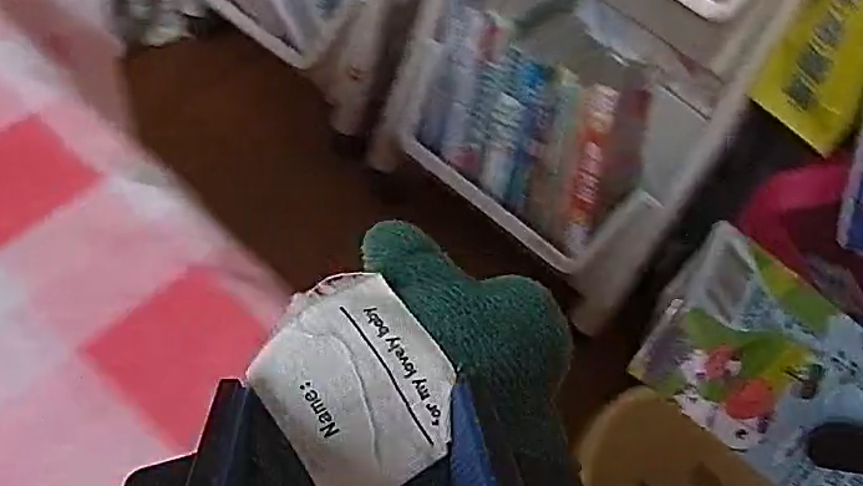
Prompt: If the camera image were flipped horizontally, on which side of the green plush toy would the white name tag near <356, 403> appear, left or right?
A: left
B: right
Response: B

Prompt: From the camera's view, to catch the green plush toy before it topples sideways into the white name tag near <356, 403>, put the support on its right or left side?
A: right
B: left
Response: B

